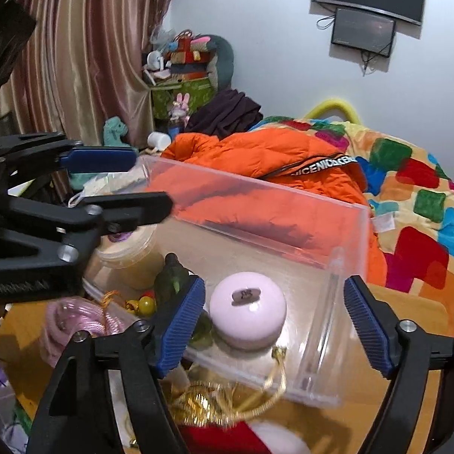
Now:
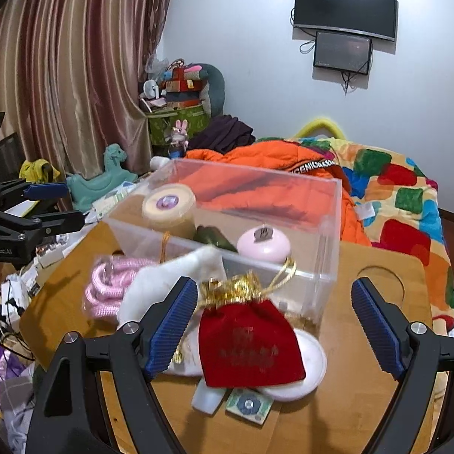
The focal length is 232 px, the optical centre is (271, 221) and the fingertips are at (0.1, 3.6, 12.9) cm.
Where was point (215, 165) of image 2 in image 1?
[196, 168]
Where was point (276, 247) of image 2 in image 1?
[264, 311]
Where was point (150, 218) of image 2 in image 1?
[103, 257]
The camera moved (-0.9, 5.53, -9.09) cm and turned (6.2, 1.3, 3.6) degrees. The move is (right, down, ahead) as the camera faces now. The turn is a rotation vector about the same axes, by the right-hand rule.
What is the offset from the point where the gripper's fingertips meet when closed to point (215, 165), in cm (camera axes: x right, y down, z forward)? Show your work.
Match in image 1: (196, 168)
Lens distortion: small
Without the rotation = (196, 168) rotated by (-6.2, -1.3, -3.6) degrees = (189, 198)
Shift in y = 198 − 165 = 33 px
Pixels from centre = 198 − 221 = -23 px
Depth = (focal length × move down − pixels from centre × move ahead) ÷ shift = (232 × 5.53 − (-23) × (-9.09)) ÷ 33 = (1282.96 − 209.07) ÷ 33 = 1073.89 ÷ 33 = 32.5 cm
Right of the camera ≈ -8.2 cm
Down from the camera ≈ -8.2 cm
Offset = (right, down, depth) − fingertips = (-8.2, -8.2, 32.5) − (0.1, 3.6, 12.9) = (-8.3, -11.8, 19.6) cm
Between the fingers? no
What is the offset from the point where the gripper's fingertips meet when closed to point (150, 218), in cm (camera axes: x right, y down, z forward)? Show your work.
Match in image 1: (103, 257)
Lens distortion: too large to triangulate
Estimated depth ≈ 23.5 cm
Right of the camera ≈ -13.6 cm
Down from the camera ≈ -0.3 cm
Offset = (right, down, depth) − fingertips = (-13.6, -0.3, 23.5) − (0.1, 3.6, 12.9) = (-13.7, -3.9, 10.6) cm
Between the fingers? no
